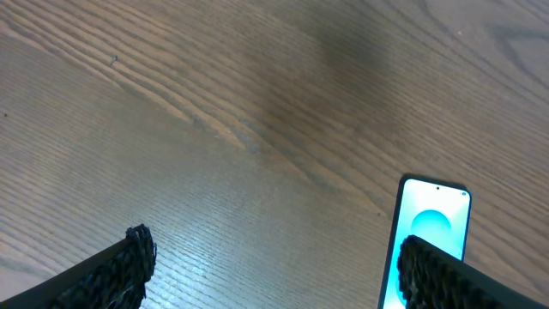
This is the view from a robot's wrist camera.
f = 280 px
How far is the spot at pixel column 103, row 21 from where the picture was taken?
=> 11.1 inches.
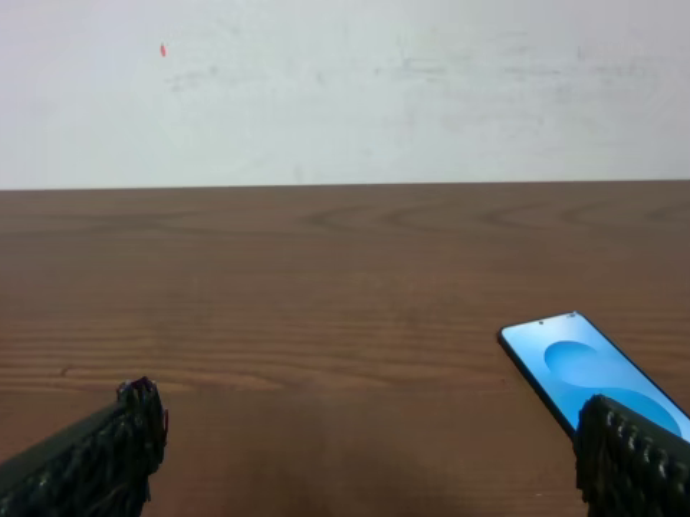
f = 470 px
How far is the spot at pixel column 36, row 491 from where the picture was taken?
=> 2.7 inches.
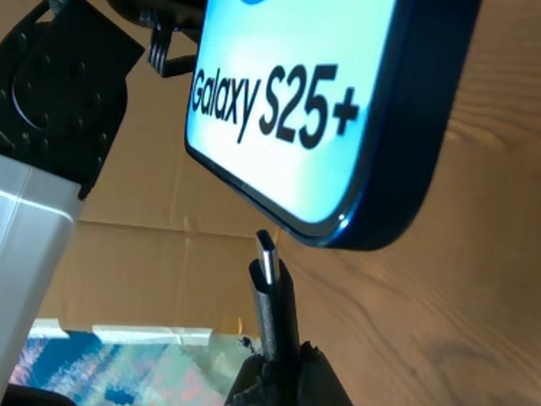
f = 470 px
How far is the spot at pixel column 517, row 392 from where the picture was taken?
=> 14.8 inches.
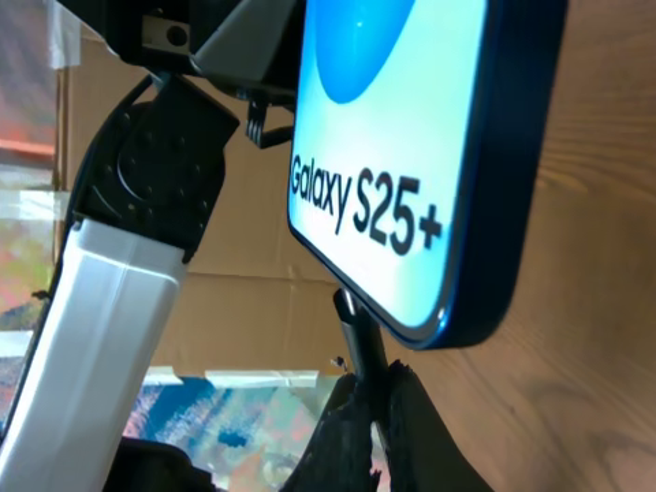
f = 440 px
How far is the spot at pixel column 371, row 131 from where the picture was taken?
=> 2.5 inches.
